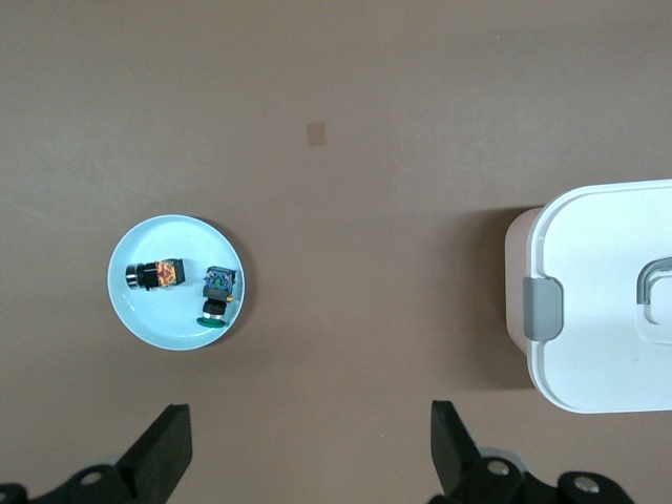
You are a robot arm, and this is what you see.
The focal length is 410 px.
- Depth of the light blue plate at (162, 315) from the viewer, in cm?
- 56.9cm
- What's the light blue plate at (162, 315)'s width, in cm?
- 18.4cm
